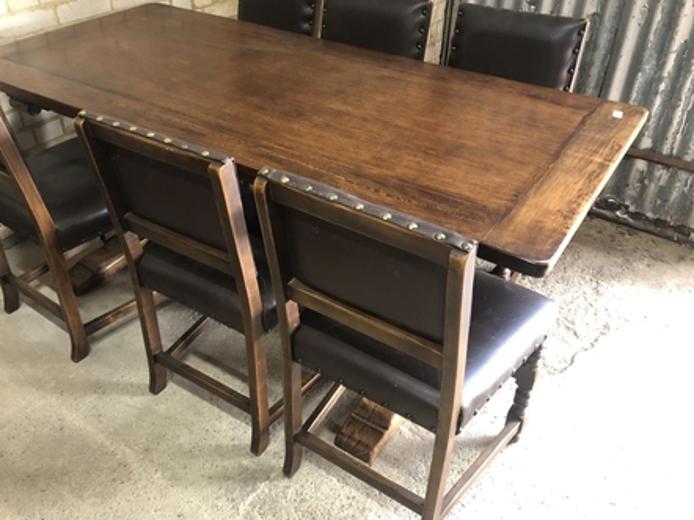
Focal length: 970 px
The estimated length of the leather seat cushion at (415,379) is 0.55 m.
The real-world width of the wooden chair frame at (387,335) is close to 0.41 m.
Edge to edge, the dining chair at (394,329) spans 0.49 m.
